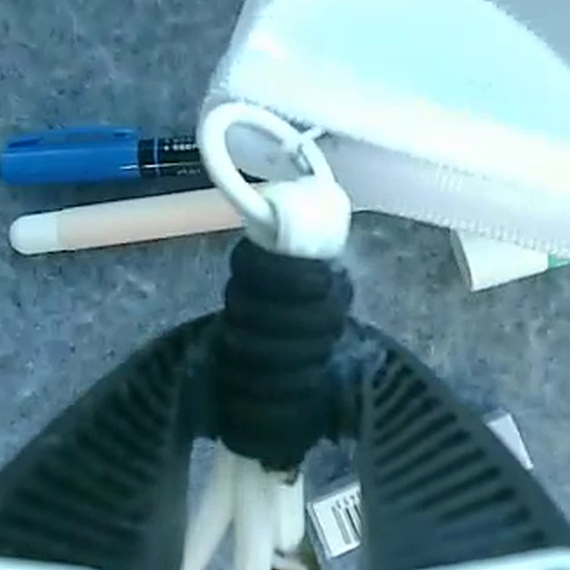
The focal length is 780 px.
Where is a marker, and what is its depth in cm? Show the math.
Location: (89, 153)
Opposite edges: (98, 125), (100, 183)
Size in the image = √((100 − 98)² + (183 − 125)²) = 58 px
Real size ≈ 1.6 cm
Depth = focal length × real size ÷ size in the image = 780 × 1.6 ÷ 58 = 21.5 cm
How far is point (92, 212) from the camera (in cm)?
22.0
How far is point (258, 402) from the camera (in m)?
0.11
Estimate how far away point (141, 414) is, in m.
0.10
